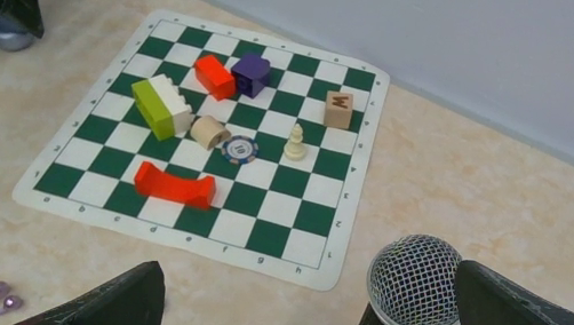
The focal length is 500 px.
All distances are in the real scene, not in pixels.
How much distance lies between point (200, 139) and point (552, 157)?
16.42 inches

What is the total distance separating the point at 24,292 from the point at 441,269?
1.242ft

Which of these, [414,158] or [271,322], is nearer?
[271,322]

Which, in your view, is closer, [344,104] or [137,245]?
[137,245]

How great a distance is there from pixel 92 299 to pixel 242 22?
63.2 centimetres

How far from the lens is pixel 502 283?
0.117m

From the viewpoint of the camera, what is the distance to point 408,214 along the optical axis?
0.516 m

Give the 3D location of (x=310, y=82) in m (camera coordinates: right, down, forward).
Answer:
(0.031, -0.099, 0.633)

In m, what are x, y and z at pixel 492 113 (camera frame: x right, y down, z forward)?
(0.262, -0.062, 0.620)

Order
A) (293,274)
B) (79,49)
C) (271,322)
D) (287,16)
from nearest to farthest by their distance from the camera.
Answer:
(271,322) → (293,274) → (79,49) → (287,16)

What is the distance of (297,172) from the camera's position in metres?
0.542

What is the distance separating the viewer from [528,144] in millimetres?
595

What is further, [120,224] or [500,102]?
[500,102]

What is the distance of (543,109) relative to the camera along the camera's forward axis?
0.582 m

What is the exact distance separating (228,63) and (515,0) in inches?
13.47

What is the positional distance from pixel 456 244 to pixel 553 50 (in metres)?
0.240

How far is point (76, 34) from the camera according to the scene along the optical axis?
26.15 inches

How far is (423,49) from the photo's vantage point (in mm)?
620

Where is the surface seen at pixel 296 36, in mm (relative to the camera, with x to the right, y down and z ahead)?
(15, -173, 700)

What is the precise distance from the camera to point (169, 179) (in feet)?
1.677

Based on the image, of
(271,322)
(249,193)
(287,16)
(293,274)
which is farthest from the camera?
(287,16)

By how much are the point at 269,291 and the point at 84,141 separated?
266 mm

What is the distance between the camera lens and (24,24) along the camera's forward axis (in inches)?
23.63
